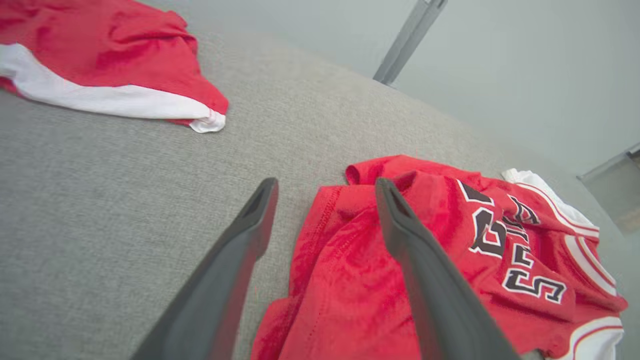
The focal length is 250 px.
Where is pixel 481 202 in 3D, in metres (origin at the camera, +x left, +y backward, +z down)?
(-0.145, -0.217, 0.027)

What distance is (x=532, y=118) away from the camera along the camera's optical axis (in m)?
0.81

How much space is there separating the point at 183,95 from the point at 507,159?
47.6 centimetres

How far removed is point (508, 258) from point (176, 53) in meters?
0.36

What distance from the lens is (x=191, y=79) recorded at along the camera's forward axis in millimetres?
213

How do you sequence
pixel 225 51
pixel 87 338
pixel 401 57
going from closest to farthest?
pixel 87 338, pixel 225 51, pixel 401 57

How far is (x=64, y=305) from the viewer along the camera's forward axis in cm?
12.1

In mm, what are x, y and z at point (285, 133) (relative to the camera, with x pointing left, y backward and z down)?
(33, -240, -39)

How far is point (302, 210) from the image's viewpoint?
0.651 ft

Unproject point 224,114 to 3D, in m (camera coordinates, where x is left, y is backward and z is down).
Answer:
(0.087, -0.224, -0.053)

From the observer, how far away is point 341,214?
7.03 inches

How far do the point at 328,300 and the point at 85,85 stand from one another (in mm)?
244

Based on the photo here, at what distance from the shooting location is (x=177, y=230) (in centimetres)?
15.9

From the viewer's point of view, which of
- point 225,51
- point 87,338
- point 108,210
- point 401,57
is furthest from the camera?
point 401,57

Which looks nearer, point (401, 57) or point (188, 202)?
point (188, 202)

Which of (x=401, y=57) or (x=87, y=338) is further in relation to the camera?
(x=401, y=57)

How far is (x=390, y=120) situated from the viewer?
1.073 feet

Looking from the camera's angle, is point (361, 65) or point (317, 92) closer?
point (317, 92)

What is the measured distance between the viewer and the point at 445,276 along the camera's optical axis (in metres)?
0.07

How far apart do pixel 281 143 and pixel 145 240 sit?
0.427 feet

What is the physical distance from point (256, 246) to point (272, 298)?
3.83 inches

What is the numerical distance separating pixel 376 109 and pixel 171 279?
11.46 inches

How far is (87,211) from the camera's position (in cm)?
14.6
